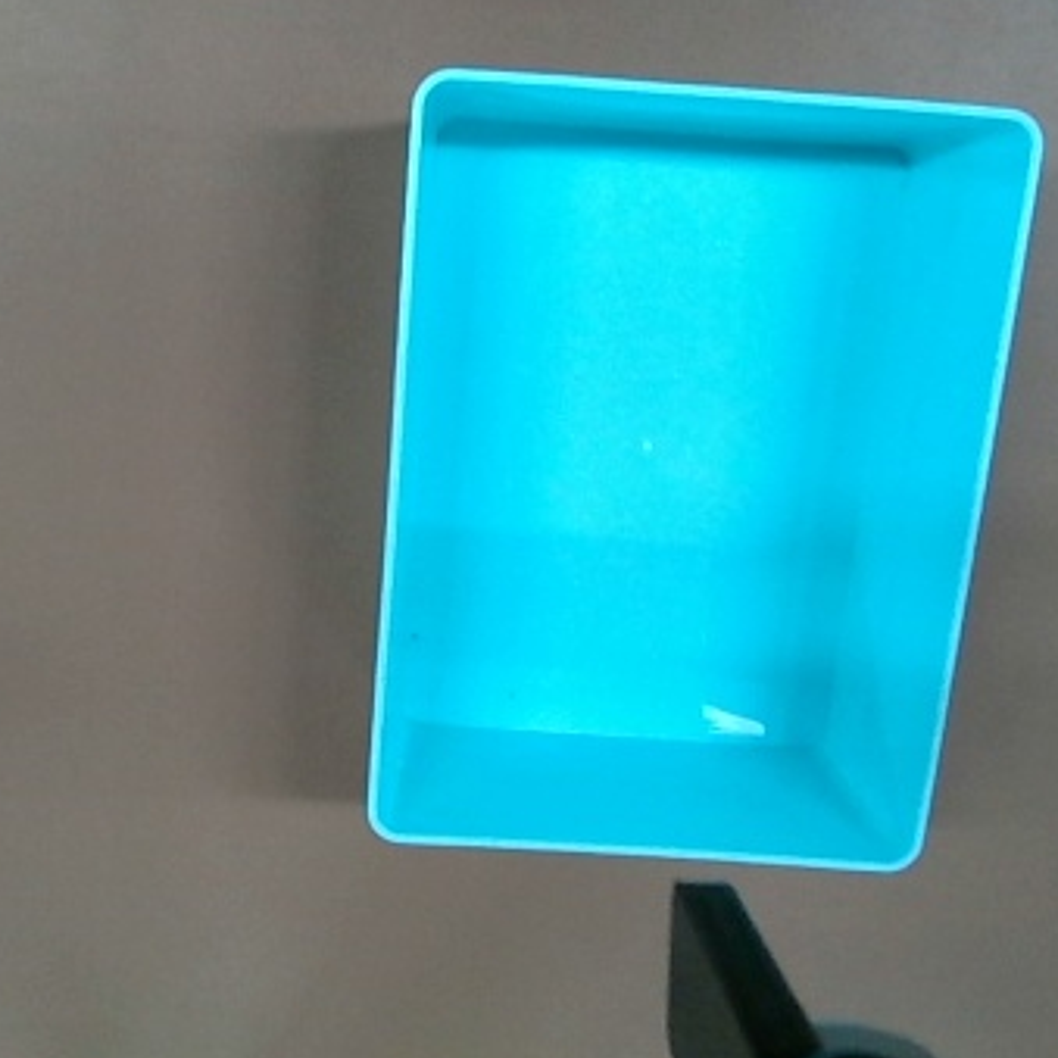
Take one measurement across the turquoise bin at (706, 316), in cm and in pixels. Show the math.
Physical size ≈ 25.9 cm
Opposite edges: (392, 452), (980, 493)
Size in pixels = √((980 − 392)² + (493 − 452)²) = 589 px
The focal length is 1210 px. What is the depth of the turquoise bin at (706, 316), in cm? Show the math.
Depth = focal length × physical size / size in pixels = 1210 × 25.9 / 589 = 53.2 cm
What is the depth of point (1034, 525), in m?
0.582
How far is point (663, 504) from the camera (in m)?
0.586
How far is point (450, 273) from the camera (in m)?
0.562
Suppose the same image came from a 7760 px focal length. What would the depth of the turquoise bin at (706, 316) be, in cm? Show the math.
Depth = focal length × physical size / size in pixels = 7760 × 25.9 / 589 = 341.2 cm
